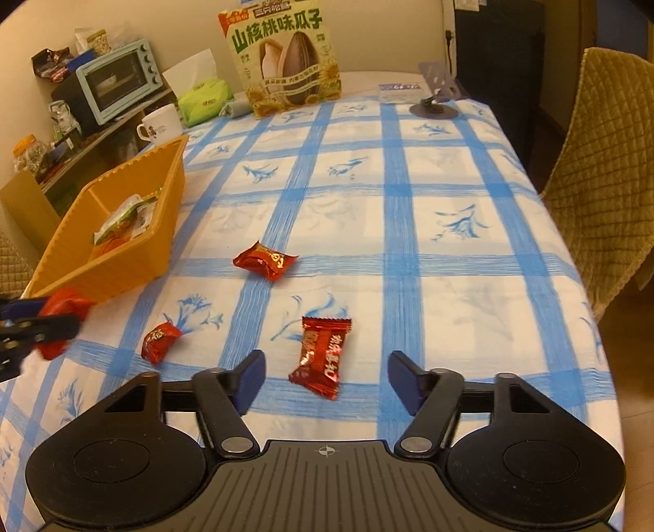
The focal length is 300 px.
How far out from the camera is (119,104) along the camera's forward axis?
2.969ft

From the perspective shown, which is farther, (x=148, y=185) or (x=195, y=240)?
(x=148, y=185)

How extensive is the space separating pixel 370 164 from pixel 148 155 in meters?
0.334

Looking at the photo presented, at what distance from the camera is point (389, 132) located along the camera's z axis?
406mm

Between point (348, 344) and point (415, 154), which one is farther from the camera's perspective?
point (415, 154)

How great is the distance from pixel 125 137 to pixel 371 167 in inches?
50.11

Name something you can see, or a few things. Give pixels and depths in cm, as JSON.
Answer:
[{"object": "white mug", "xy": [159, 123], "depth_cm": 53.1}, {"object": "sunflower seed box", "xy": [285, 61], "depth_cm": 46.2}, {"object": "green tissue pack", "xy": [202, 100], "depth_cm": 59.8}, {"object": "orange basket", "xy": [122, 262], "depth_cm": 24.0}, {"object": "red candy packet", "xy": [320, 358], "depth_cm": 18.6}]

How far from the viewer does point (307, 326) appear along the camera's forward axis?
20.5cm

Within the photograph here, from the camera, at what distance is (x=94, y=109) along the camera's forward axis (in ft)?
2.606

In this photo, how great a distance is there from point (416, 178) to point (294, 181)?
0.143 meters

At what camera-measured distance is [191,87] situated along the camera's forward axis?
596mm

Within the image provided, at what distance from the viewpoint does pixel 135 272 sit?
260 millimetres

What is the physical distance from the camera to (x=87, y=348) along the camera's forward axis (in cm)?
24.0

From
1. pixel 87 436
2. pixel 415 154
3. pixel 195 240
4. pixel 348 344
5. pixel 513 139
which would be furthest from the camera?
pixel 513 139

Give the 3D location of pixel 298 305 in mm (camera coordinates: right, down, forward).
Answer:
(-22, 17, 233)

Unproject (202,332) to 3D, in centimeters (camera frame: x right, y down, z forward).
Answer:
(-10.0, 4.0, 23.1)

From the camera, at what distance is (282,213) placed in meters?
0.314

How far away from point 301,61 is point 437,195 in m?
0.405
